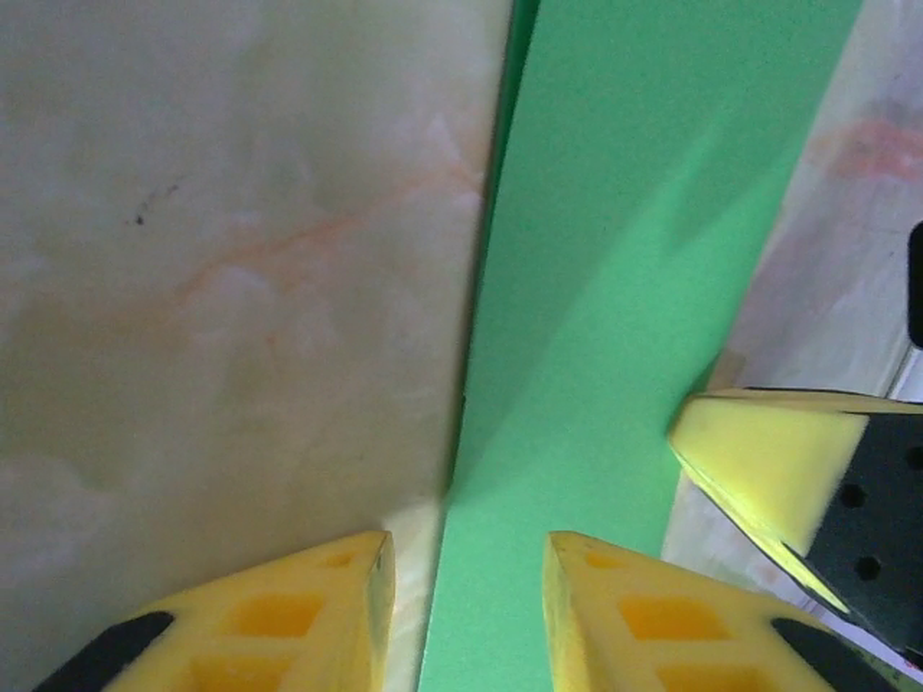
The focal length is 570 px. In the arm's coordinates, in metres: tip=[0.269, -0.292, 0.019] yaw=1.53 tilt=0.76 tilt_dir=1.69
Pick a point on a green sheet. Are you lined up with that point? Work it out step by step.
Green sheet: at (665, 111)
Where the gripper would land, going straight down: (442, 503)
Offset right in the picture ~ 0.052 m
Offset up in the picture ~ 0.064 m
Picture right, in the arm's axes = (cos(yaw), sin(yaw)) = (cos(1.53), sin(1.53)) = (0.041, 0.999)
Picture up, in the arm's axes = (-sin(yaw), cos(yaw)) = (-0.999, 0.041)
Move = offset right * picture right + offset up * picture up = 0.052 * (0.041, 0.999) + 0.064 * (-0.999, 0.041) = (-0.062, 0.055) m
Target = tip + move = (0.269, -0.292) + (-0.062, 0.055) = (0.207, -0.237) m
Distance to move = sqrt((-0.062)**2 + 0.055**2) = 0.083 m
Lined up (within 0.02 m)? 0.083 >= 0.02, so no
